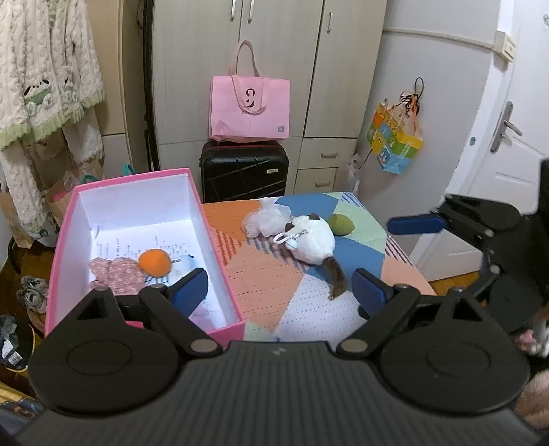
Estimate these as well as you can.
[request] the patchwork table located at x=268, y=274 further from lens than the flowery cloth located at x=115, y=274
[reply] yes
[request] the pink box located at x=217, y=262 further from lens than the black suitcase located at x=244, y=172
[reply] no
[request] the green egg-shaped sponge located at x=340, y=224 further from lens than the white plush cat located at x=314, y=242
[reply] yes
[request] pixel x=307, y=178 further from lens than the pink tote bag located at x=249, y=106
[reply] yes
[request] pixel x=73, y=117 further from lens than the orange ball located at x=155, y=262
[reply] yes
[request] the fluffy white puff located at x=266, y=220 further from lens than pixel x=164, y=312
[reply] yes
